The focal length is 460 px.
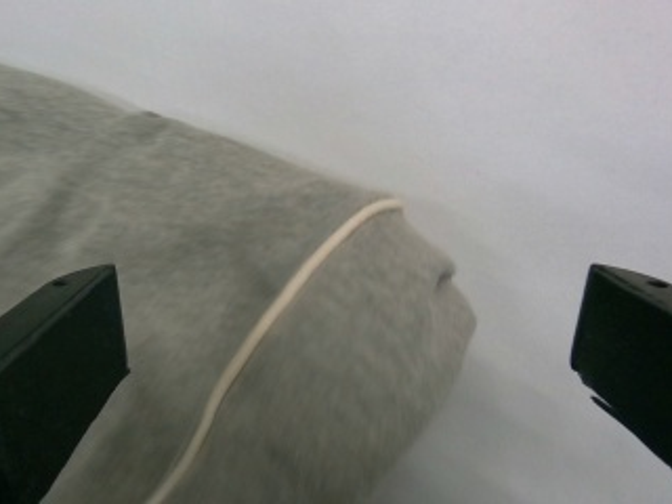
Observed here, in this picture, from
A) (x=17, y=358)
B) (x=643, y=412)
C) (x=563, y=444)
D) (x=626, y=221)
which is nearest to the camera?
(x=17, y=358)

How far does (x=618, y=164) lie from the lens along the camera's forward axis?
0.165 metres

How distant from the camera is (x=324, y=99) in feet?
0.574

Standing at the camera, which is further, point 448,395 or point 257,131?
point 257,131

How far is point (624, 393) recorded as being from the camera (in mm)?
86

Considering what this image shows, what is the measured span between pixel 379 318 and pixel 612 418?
0.071m

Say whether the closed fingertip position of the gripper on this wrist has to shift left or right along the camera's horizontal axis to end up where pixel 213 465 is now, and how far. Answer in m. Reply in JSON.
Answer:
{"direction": "left", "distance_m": 0.031}

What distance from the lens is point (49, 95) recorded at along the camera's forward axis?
0.574 feet

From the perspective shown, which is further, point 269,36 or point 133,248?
point 269,36

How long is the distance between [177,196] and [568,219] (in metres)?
0.134

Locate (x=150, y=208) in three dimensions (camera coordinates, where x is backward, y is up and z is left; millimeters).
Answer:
(-156, 15, 65)

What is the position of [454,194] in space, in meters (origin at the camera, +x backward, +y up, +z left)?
(-0.160, 0.020, -0.040)

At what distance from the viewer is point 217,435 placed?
112mm

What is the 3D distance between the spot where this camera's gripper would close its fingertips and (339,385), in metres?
0.026

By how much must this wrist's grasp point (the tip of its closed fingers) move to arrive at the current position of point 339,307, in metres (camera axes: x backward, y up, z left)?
(-0.022, -0.008, 0.000)

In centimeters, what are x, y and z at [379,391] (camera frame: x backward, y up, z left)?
(-12.5, -3.8, -1.1)

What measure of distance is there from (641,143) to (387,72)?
94mm

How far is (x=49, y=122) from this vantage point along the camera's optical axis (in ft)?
0.558

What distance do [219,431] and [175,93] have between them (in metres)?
0.131

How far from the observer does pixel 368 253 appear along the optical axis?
0.481 feet

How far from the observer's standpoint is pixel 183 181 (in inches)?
6.32

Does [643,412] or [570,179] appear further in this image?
[570,179]

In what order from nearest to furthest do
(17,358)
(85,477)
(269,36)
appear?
1. (17,358)
2. (85,477)
3. (269,36)

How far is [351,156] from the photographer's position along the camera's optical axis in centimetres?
16.6

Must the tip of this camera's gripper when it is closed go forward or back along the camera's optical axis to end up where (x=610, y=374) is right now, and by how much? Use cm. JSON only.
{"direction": "back", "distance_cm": 2.4}

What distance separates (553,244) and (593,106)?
0.197 feet

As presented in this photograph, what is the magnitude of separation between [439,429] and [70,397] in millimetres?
99
